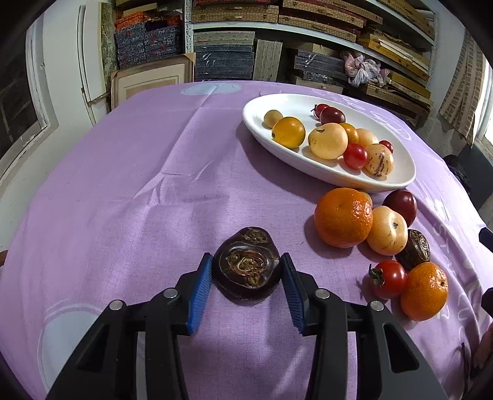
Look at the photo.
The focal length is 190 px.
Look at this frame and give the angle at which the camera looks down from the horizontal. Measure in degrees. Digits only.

47

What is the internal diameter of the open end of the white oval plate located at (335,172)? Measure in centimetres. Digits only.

24.8

